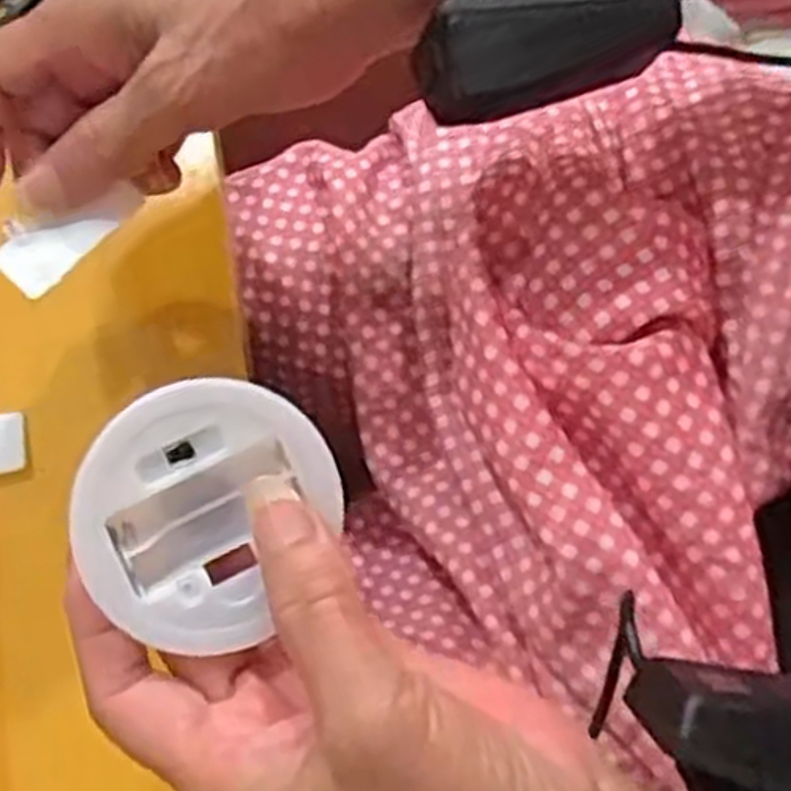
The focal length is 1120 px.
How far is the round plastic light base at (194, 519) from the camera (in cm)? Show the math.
Endpoints: (201, 378), (201, 660)
Physical size: about 7.2 cm
Apparent size = 660 - 378 = 282 px
Distance from the camera = focal length * physical size / apparent size = 1120 * 7.2 / 282 = 28.6 cm
